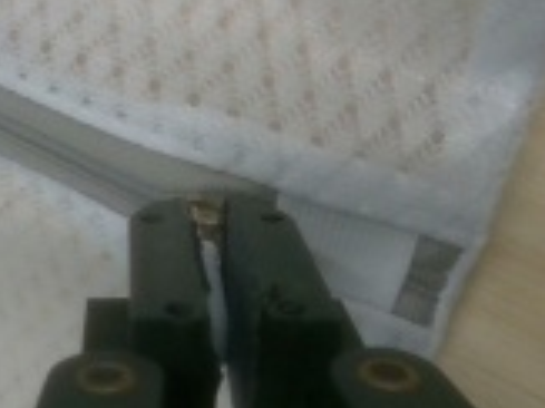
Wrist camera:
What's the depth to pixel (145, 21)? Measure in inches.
5.7

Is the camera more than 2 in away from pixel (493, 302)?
Yes.

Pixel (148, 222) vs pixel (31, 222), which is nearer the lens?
pixel (148, 222)

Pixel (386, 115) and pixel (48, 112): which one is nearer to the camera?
pixel (386, 115)

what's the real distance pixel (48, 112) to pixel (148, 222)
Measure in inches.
2.6

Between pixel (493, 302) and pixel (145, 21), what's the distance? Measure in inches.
3.3

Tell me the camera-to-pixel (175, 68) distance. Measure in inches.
5.3

